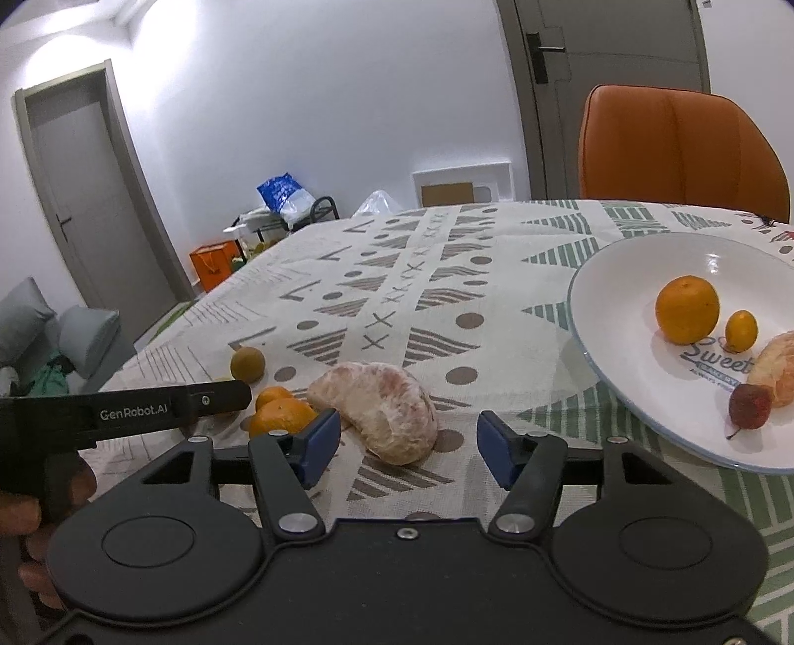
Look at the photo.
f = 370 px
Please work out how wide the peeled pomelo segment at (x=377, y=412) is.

Around 4.2 centimetres.

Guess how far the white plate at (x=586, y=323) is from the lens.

Around 17.5 centimetres.

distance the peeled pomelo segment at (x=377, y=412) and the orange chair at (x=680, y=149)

Around 72.9 centimetres.

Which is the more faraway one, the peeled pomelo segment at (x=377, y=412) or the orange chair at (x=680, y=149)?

The orange chair.

